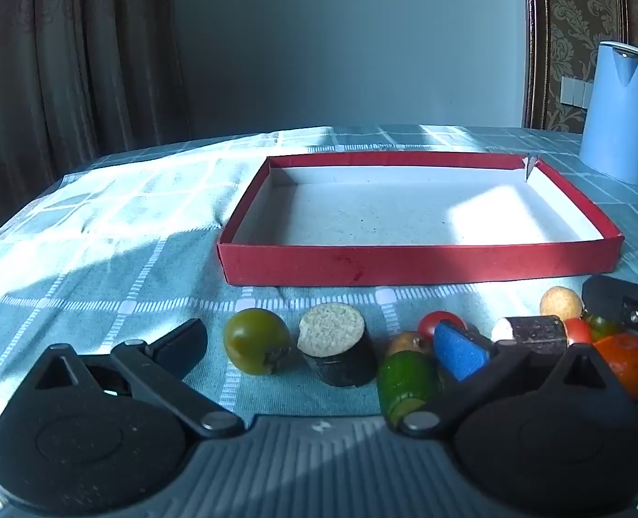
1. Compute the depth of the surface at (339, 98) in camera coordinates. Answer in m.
Roughly 1.073 metres.
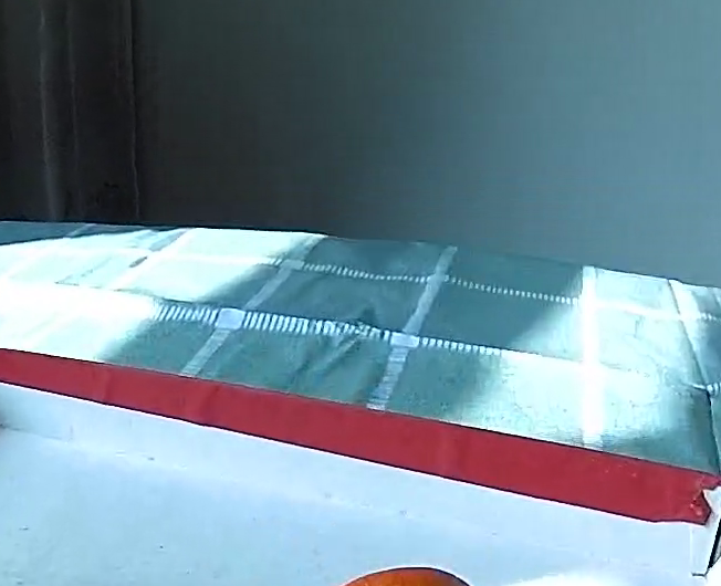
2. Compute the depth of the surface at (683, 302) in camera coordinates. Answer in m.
Roughly 0.484 metres.
